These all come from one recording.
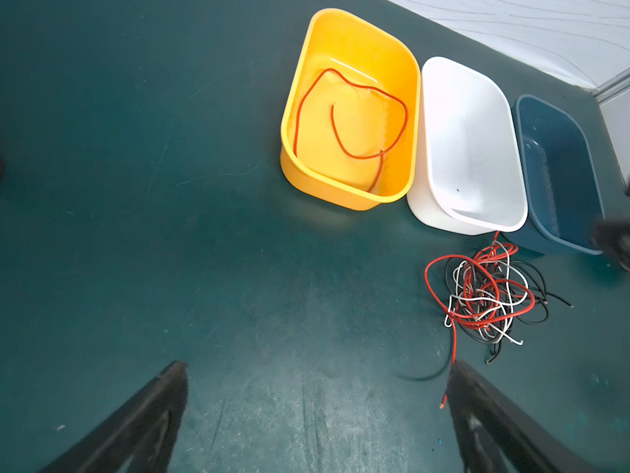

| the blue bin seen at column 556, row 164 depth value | 48.6 centimeters |
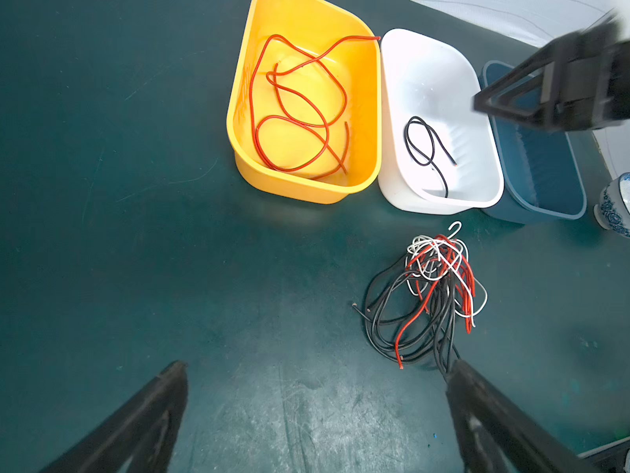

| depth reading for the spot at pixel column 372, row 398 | 28.6 centimeters |
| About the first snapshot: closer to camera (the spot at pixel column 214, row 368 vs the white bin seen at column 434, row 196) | the spot at pixel column 214, row 368 |
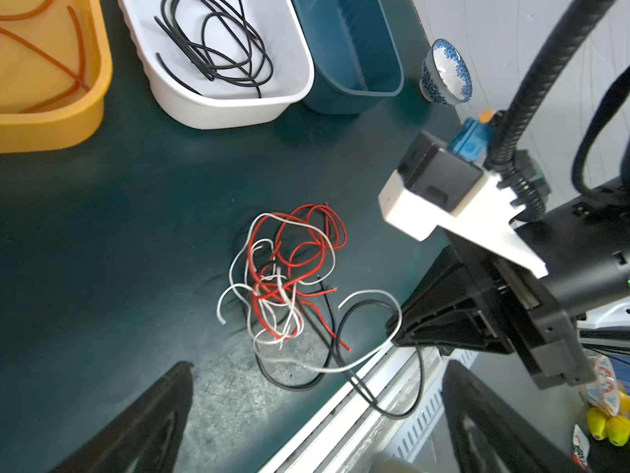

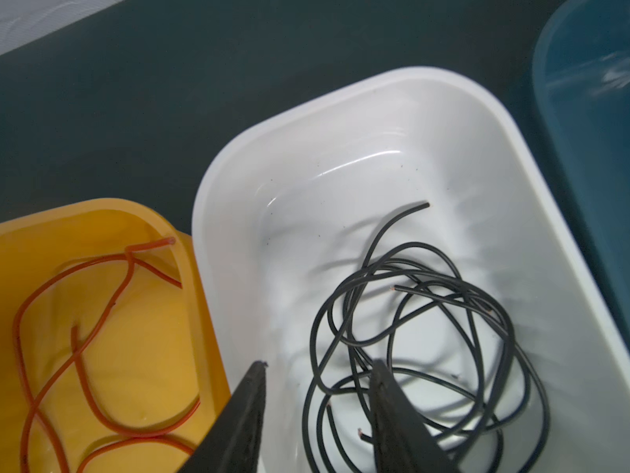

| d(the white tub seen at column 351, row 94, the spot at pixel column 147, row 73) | 18.8 centimeters |
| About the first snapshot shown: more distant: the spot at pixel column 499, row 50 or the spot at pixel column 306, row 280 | the spot at pixel column 499, row 50 |
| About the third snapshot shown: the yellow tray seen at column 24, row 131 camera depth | 16.3 centimeters |
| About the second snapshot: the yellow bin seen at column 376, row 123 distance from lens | 30.4 centimeters |
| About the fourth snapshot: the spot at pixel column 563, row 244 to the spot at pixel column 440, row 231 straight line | 6.8 centimeters |
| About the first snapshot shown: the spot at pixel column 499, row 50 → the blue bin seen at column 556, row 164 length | 28.0 centimeters |
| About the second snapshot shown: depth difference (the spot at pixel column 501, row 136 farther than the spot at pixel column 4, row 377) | 26.5 centimeters |
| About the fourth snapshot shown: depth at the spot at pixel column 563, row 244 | 11.6 centimeters |
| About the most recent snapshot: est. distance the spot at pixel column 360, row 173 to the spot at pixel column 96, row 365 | 22.5 centimeters |
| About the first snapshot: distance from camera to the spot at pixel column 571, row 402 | 38.3 centimeters |
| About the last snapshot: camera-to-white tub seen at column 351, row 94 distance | 13.1 centimeters |
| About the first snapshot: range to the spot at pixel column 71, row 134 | 27.1 centimeters |
